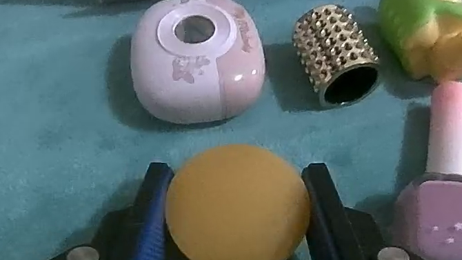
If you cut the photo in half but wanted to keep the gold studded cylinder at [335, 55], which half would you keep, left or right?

right

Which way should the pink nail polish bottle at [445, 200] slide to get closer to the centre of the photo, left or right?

left

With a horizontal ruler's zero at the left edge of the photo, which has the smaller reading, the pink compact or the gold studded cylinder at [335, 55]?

the pink compact

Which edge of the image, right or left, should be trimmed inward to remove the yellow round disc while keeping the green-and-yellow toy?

left

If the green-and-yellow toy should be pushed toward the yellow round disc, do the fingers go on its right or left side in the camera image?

right

